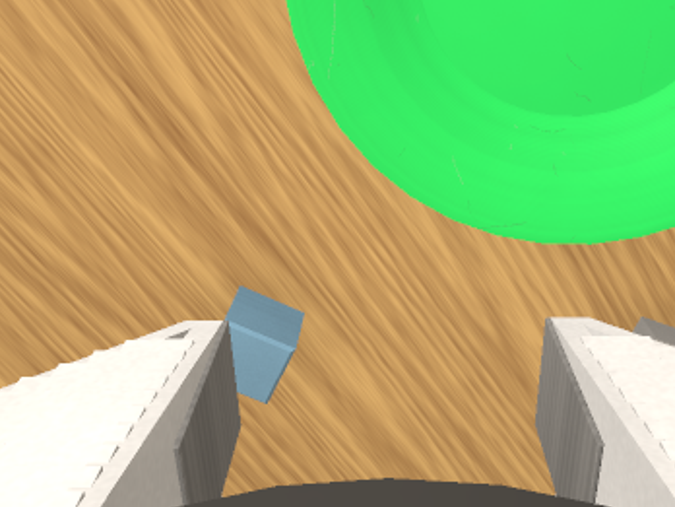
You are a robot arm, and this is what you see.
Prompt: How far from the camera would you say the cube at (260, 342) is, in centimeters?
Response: 26.2

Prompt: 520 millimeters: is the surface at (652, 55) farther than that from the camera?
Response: nope

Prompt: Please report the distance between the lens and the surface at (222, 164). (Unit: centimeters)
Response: 26.3

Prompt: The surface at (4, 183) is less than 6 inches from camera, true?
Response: nope

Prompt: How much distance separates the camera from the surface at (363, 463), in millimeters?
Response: 323

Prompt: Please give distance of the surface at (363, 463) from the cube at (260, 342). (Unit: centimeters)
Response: 9.9

